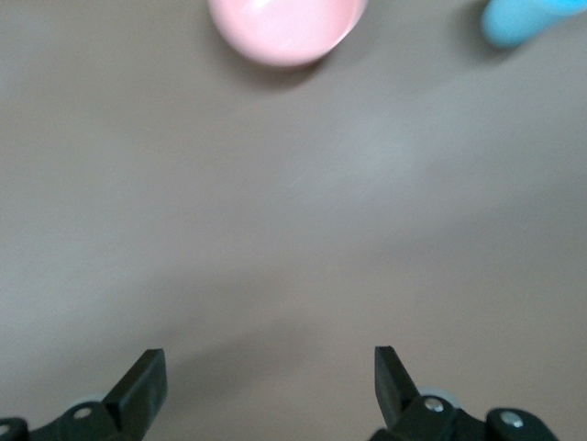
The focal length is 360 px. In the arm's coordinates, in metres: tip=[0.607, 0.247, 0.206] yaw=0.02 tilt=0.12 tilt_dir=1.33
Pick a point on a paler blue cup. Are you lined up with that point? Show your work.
Paler blue cup: pixel (510, 22)
Where the gripper would land: (277, 279)
Error right in the picture ≈ 0.221 m
Error up in the picture ≈ 0.243 m
Picture right, in the arm's axes = (cos(yaw), sin(yaw)) = (cos(0.02), sin(0.02)) = (1.000, 0.020)
Picture up, in the arm's axes = (-sin(yaw), cos(yaw)) = (-0.020, 1.000)
Move = error right · picture right + error up · picture up = 0.221 · (1.000, 0.020) + 0.243 · (-0.020, 1.000) = (0.216, 0.247) m
Goal = tip + move = (0.607, 0.247) + (0.216, 0.247) = (0.823, 0.494) m
Length of the move = √(0.216² + 0.247²) = 0.328 m
Lined up (within 0.02 m)? 0.328 ≥ 0.02, so no
